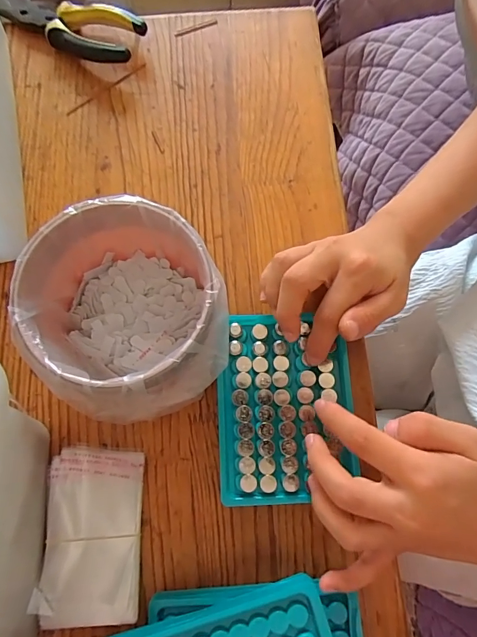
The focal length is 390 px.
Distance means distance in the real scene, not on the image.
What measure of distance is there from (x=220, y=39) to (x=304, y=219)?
20.0 cm

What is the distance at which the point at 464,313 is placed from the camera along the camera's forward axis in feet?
1.039

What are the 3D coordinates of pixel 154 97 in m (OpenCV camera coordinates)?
(-0.076, -0.199, 0.372)

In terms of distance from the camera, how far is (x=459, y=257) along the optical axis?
356 mm

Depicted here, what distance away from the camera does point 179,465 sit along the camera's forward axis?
0.276 m

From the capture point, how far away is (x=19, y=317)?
0.222 meters

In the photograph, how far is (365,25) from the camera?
23.43 inches

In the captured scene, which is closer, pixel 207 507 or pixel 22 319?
pixel 22 319

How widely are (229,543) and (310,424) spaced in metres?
0.099

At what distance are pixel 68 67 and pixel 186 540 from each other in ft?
1.367

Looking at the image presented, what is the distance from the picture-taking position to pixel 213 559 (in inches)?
10.05

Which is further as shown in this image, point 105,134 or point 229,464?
point 105,134

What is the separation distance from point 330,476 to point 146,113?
0.337 meters

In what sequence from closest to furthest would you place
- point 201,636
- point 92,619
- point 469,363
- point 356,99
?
point 201,636 → point 92,619 → point 469,363 → point 356,99

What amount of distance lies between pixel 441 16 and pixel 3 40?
52.8cm

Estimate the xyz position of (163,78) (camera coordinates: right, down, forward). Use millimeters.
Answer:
(-69, -217, 376)

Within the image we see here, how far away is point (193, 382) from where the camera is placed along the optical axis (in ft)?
0.788

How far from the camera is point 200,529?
261 millimetres

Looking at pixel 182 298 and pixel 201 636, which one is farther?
pixel 182 298

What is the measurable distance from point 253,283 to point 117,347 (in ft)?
0.382

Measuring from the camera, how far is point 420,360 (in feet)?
1.137

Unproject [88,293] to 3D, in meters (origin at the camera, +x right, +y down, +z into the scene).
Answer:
(-0.109, -0.017, 0.288)

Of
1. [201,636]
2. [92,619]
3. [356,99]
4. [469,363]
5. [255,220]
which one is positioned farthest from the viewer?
[356,99]
